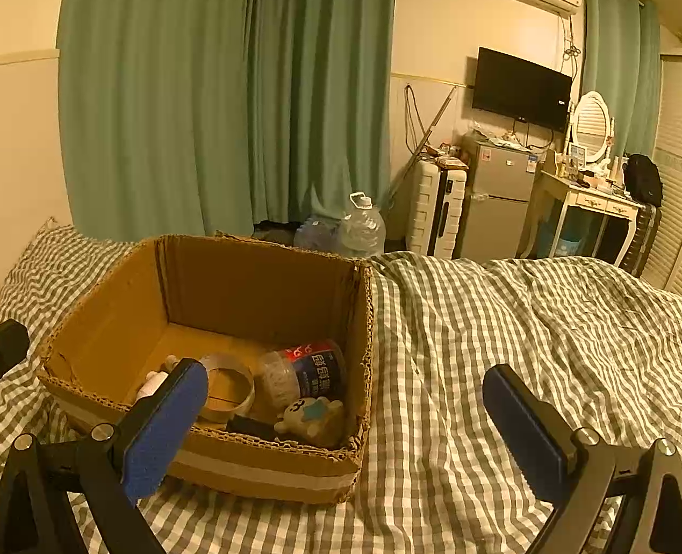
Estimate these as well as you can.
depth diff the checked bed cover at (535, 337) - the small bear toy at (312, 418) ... 13.5 centimeters
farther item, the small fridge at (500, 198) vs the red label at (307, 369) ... the small fridge
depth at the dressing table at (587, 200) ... 163.4 centimeters
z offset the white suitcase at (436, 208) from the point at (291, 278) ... 144.6 centimeters
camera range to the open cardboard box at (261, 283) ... 40.5 centimeters
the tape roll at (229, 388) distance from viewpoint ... 38.2 centimeters
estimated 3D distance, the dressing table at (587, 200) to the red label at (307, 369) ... 212.6 centimeters
